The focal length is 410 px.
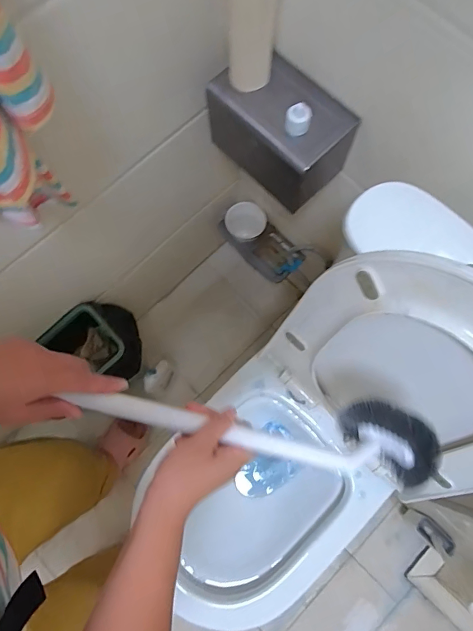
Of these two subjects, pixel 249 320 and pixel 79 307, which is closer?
pixel 79 307

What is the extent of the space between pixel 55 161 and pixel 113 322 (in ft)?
1.343

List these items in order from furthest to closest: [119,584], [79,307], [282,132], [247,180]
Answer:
[247,180], [79,307], [282,132], [119,584]

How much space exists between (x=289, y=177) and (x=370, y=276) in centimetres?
22.5

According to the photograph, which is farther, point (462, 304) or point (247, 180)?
point (247, 180)

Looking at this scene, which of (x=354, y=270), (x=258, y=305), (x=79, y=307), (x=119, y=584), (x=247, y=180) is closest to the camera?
(x=119, y=584)

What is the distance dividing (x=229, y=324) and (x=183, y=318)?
0.148 meters

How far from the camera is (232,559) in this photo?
0.818 m

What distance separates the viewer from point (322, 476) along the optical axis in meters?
0.870

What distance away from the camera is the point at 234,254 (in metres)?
1.270

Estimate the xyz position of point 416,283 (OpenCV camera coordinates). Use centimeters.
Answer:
(19.4, -3.4, 43.9)

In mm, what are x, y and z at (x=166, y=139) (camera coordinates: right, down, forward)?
(-121, -306, 719)

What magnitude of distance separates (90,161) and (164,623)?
0.583 meters

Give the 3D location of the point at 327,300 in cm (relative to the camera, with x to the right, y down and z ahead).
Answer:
(12.0, -2.0, 53.9)

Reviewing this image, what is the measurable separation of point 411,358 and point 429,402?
68 millimetres

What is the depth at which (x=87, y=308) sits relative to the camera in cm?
90.5

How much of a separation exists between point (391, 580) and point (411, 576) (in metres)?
0.054

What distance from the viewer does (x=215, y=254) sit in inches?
50.28

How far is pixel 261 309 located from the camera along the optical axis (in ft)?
4.050

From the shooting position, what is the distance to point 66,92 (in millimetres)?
514

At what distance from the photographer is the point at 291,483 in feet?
2.929

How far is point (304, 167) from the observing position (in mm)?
567

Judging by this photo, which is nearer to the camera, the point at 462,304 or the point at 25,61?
the point at 25,61
